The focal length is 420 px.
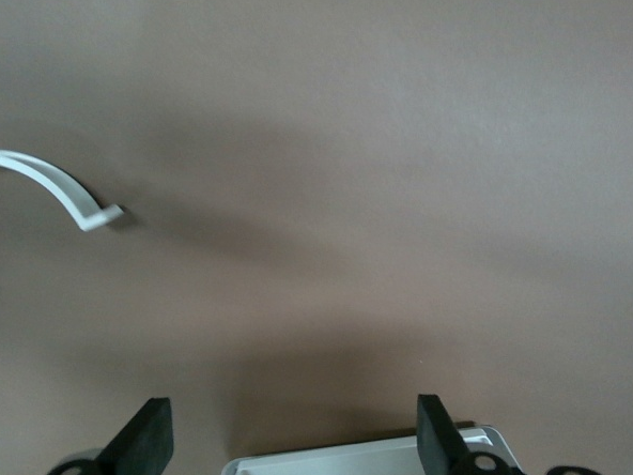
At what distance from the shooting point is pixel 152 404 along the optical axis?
0.143m

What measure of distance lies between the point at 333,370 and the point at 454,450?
0.970 feet

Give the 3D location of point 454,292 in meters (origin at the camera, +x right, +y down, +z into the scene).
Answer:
(0.127, 0.050, 0.375)

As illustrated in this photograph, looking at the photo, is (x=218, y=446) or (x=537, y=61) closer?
(x=537, y=61)

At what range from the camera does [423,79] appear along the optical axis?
0.324 m

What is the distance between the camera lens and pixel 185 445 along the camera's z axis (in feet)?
1.386

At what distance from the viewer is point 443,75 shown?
1.060 feet

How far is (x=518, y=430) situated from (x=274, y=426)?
0.253m

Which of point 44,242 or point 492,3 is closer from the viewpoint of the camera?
point 492,3

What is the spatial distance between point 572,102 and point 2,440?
2.026 feet

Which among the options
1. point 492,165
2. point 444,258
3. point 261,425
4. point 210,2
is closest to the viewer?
point 210,2

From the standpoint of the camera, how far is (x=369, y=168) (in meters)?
0.343

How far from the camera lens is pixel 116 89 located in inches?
12.77

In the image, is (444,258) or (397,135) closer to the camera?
(397,135)

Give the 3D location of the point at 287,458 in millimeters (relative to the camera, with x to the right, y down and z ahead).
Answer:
(-30, 222, 410)

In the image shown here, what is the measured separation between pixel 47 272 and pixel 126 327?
3.28 inches

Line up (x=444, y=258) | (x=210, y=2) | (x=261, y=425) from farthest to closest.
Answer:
(x=261, y=425) > (x=444, y=258) > (x=210, y=2)

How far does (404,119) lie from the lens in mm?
332

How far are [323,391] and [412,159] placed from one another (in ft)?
0.772

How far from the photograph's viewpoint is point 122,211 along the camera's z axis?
348mm

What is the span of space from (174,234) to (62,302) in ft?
0.413

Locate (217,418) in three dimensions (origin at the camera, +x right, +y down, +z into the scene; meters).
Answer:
(-0.100, 0.183, 0.413)

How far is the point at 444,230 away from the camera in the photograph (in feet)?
1.177
